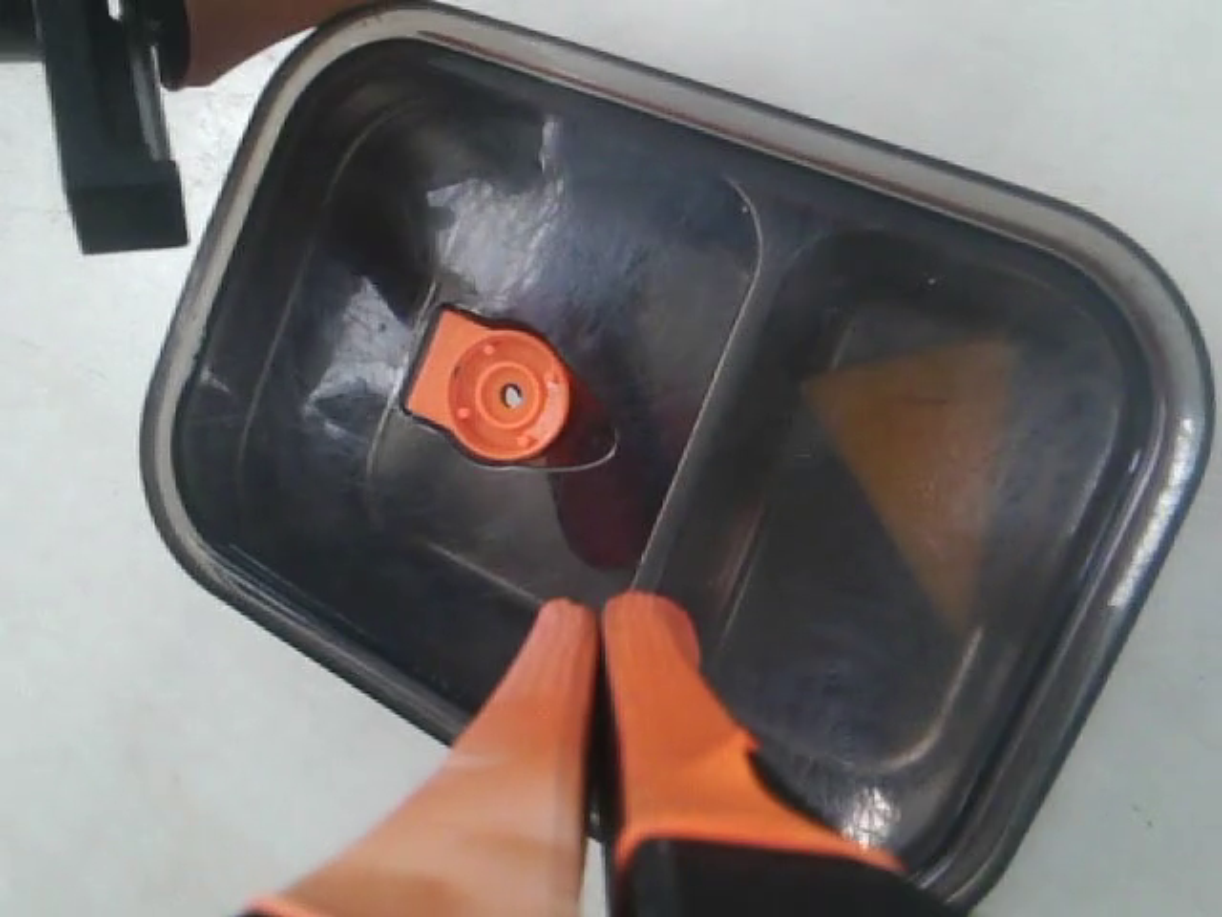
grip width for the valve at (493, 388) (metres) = 0.04
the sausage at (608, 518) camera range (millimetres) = 276
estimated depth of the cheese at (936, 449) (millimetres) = 243
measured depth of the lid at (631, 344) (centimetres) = 28
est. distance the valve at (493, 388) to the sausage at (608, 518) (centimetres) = 7
